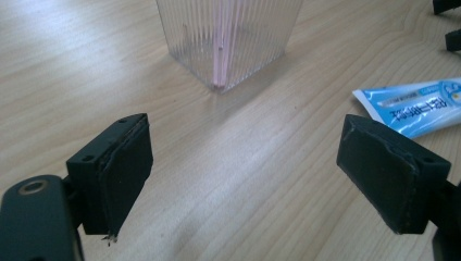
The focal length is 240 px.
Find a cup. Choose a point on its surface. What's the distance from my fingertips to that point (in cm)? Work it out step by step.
Where the fingertips would meet: pixel (251, 134), depth ~ 11.2 cm
Cup: pixel (228, 37), depth ~ 16.6 cm
Forward = object depth - fingertip depth = 16.6 - 11.2 = 5.4 cm
Right of the fingertips ~ -1.1 cm
Down from the fingertips ~ -6.8 cm
Distance = sqrt(forward**2 + right**2 + down**2) = sqrt(5.4**2 + (-1.1)**2 + (-6.8)**2) = 8.8 cm
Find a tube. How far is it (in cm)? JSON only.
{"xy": [413, 106], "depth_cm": 20.1}
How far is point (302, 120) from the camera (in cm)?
20.7
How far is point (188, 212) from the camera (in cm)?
15.9
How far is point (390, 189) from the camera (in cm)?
7.0
